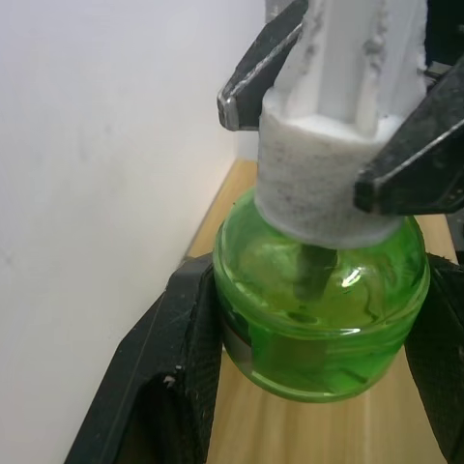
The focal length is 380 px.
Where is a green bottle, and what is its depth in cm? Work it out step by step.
Pixel: (322, 308)
Edges: (216, 286), (414, 319)
Size in the image = √((414 - 216)² + (319 - 286)²) = 201 px
Real size ≈ 3.7 cm
Depth = focal length · real size / size in the image = 380 · 3.7 / 201 = 7.0 cm
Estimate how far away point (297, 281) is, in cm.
6.4
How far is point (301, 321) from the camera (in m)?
0.064
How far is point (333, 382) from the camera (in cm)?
7.3
